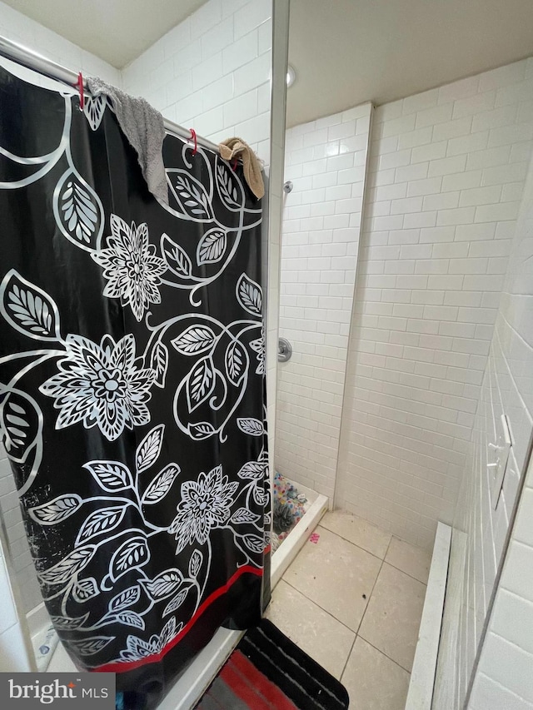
(1) How far does the shower base near (221, 639) lie from the point of view of this shot?
Solution: 1.14 meters
(2) The point at (347, 158) and the tan washcloth on rod near (247, 163): which one is nearer to the camera?
Solution: the tan washcloth on rod near (247, 163)
(3) How far away does the point at (454, 323) sit from the point where this was shot?
Solution: 1.35 meters
